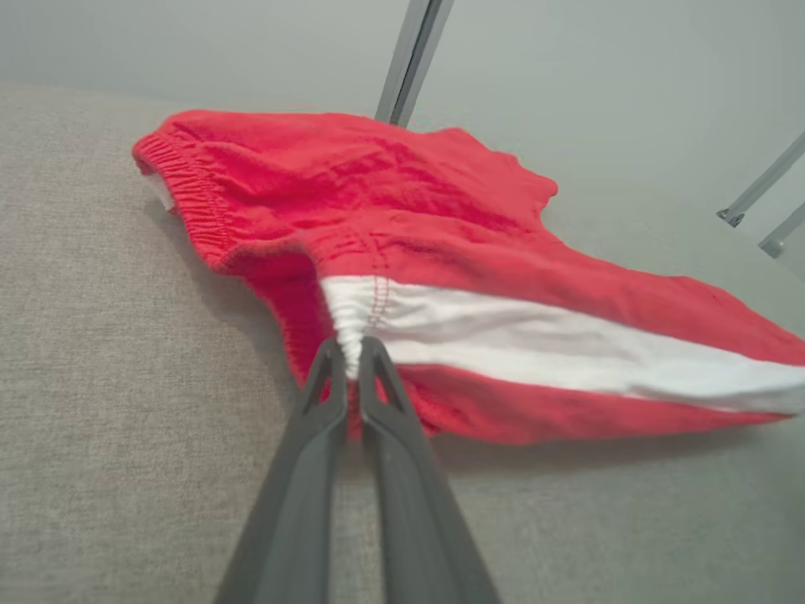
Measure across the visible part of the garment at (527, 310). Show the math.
Actual size ≈ 32.1 cm
Edges: (138, 165), (801, 412)
Size in pixels = √((801 - 138)² + (412 - 165)²) = 708 px
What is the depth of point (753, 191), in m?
1.015
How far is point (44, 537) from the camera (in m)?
0.116
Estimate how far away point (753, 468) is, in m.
0.220
